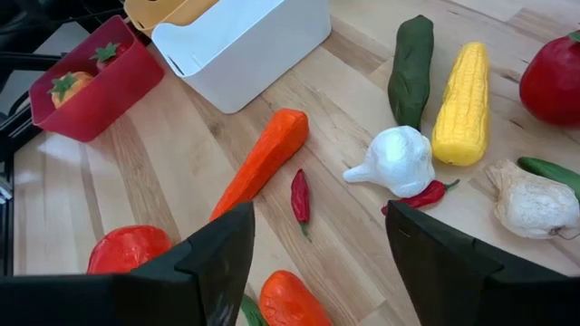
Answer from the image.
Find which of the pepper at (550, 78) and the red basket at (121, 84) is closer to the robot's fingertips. It's the pepper.
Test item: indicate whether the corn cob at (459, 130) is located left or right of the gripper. Looks like right.
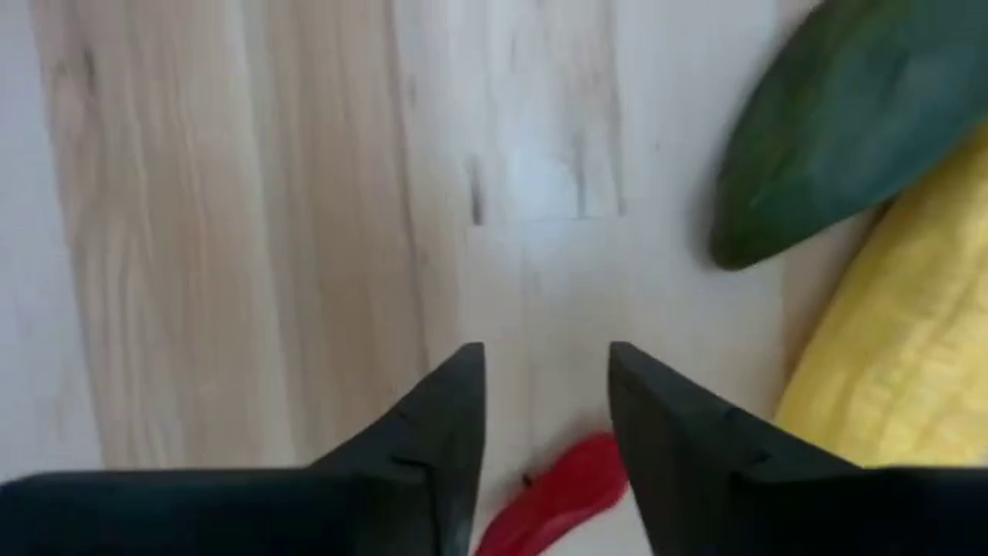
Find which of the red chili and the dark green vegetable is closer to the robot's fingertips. It's the red chili.
